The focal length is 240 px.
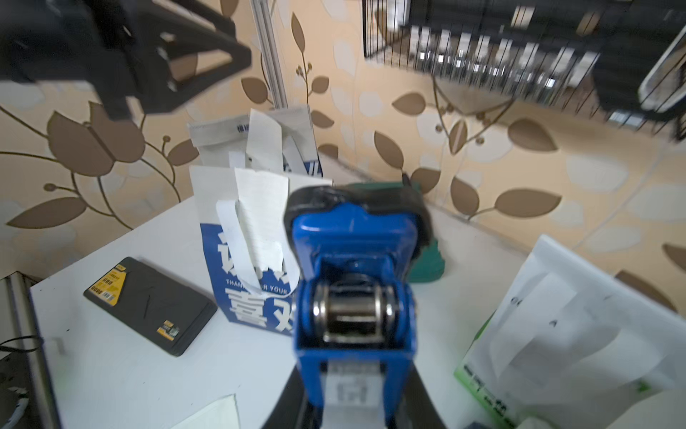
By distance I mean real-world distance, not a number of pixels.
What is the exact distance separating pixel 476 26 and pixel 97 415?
0.708 m

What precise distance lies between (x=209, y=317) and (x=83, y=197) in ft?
1.416

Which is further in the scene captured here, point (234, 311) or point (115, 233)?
point (115, 233)

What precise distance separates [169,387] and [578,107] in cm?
64.7

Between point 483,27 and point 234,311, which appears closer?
point 483,27

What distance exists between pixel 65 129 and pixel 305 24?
563mm

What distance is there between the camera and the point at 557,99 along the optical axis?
0.262 meters

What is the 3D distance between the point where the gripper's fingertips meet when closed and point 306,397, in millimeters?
39

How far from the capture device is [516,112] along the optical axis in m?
0.428

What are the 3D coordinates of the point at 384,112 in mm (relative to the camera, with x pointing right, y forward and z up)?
(88, 590, 224)

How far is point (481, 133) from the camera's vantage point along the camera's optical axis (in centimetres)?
48.1

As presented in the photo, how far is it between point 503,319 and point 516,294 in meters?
0.031

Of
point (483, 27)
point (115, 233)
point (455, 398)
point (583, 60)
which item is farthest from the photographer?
point (115, 233)

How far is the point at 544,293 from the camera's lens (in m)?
0.234

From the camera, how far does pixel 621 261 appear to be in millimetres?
450

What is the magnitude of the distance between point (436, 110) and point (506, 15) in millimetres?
258

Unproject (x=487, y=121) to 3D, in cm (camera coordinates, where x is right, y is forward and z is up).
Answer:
(26.7, 46.3, 15.9)

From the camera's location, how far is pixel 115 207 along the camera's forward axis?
0.610 m

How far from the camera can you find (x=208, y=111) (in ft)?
2.243

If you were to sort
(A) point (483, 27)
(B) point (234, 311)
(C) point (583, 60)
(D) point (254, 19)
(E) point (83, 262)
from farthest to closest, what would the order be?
(D) point (254, 19) → (E) point (83, 262) → (B) point (234, 311) → (A) point (483, 27) → (C) point (583, 60)

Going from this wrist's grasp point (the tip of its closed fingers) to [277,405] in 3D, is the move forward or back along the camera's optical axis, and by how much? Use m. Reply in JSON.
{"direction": "back", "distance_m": 0.037}

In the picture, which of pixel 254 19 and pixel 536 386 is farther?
pixel 254 19

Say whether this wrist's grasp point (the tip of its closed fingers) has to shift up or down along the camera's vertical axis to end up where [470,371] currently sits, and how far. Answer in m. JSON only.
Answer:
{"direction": "down", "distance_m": 0.159}

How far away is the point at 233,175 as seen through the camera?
0.315m

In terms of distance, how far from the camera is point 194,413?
351mm

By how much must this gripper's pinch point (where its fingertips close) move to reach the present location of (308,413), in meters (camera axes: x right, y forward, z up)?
(-0.011, -0.036, 0.004)

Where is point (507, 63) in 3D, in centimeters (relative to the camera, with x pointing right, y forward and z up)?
(18.1, 27.4, 15.6)
